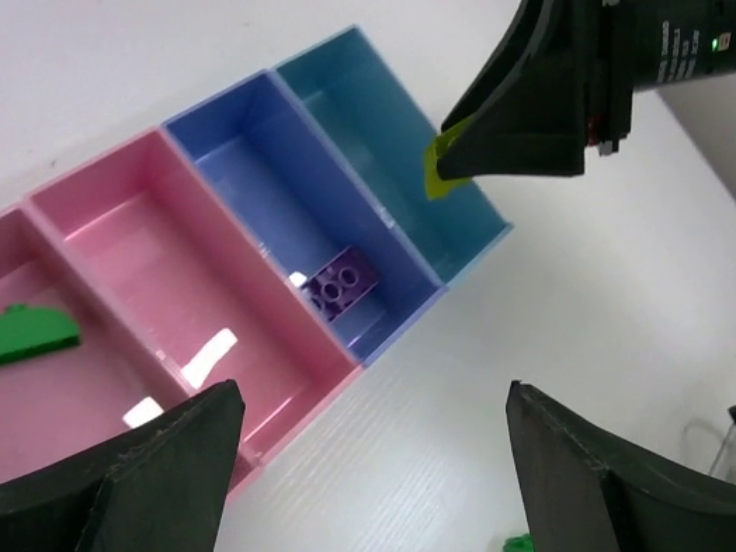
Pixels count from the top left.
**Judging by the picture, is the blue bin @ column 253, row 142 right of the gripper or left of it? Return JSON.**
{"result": "left"}

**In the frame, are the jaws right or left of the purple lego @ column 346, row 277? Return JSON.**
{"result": "right"}

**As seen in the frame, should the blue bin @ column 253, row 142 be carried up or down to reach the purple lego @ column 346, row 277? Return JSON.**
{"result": "down"}

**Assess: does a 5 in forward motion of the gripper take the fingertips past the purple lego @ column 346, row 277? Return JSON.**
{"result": false}

